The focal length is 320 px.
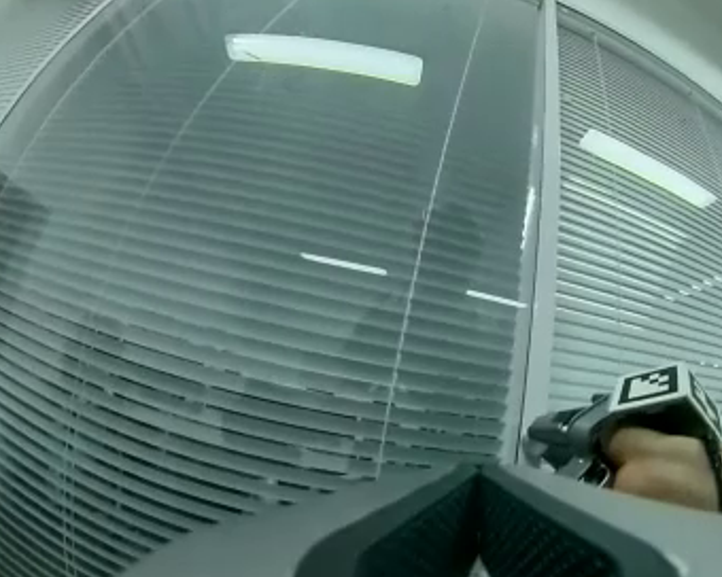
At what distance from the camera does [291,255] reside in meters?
0.42

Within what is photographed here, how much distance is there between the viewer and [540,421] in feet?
0.94

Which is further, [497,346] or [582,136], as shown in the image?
[582,136]

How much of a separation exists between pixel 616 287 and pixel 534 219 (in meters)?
0.17

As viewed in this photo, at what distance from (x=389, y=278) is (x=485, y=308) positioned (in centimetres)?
12.9

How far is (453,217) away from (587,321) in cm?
24.4

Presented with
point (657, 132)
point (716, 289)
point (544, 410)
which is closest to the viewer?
point (544, 410)

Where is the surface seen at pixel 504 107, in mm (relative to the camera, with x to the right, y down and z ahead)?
(232, -335, 498)

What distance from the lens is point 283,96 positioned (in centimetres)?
50.5

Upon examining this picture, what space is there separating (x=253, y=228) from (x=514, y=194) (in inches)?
14.63

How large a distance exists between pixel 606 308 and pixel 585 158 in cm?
28.6

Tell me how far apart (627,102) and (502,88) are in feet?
1.06

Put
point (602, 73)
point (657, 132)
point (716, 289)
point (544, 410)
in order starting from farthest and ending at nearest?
point (602, 73), point (657, 132), point (716, 289), point (544, 410)

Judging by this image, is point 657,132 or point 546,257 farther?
point 657,132

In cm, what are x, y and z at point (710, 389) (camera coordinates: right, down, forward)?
(56.7, 16.9, 30.6)

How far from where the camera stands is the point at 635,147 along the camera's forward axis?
46.3cm

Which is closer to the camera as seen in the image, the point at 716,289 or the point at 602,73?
the point at 716,289

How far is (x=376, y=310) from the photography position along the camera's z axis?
15.66 inches

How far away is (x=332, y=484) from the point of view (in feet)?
1.10

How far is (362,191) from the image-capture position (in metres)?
0.45

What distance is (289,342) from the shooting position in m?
0.39

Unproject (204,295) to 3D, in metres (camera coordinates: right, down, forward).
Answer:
(-0.193, 0.007, 0.410)

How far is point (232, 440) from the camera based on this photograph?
0.36 m
